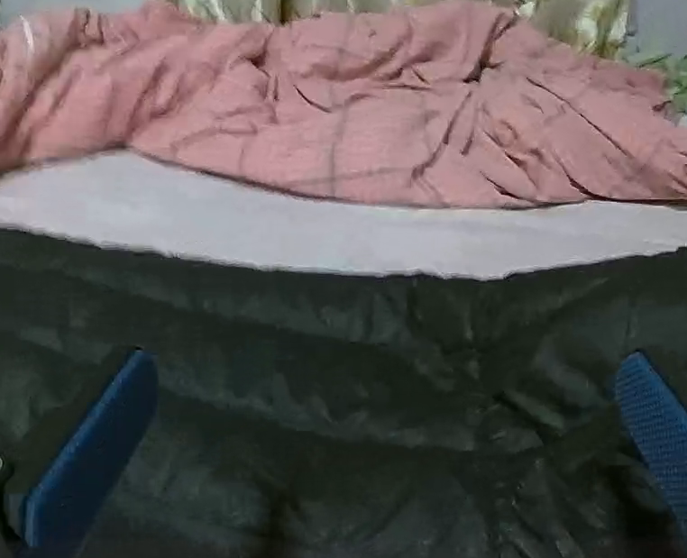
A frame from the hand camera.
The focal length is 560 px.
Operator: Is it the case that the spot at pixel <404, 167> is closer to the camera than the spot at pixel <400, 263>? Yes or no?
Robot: No
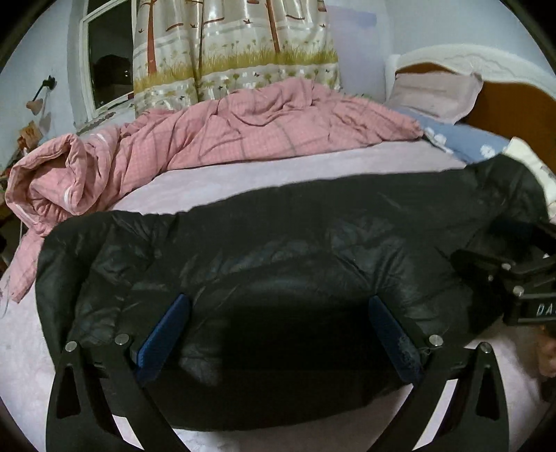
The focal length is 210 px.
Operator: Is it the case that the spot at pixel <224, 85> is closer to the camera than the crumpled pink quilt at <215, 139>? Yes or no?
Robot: No
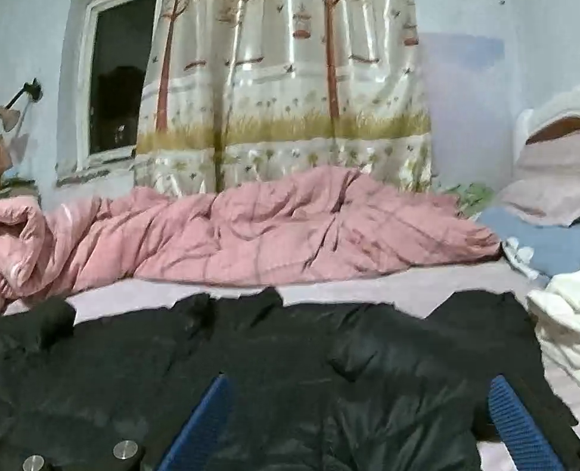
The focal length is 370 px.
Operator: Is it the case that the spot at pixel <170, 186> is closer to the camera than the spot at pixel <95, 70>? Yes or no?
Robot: Yes
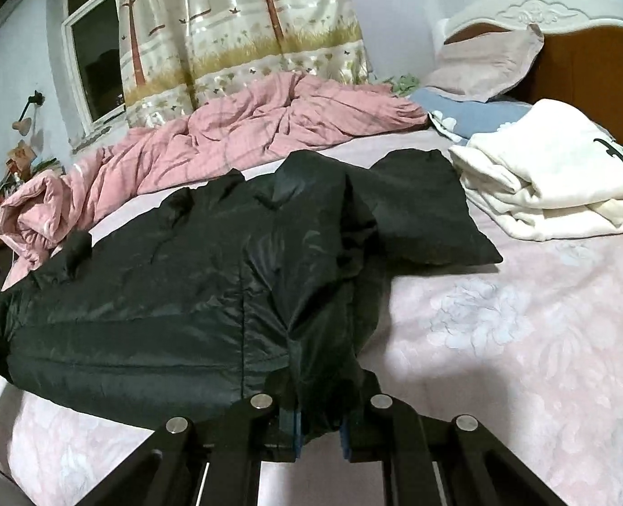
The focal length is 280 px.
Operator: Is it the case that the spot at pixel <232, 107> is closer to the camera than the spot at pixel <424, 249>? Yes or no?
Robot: No
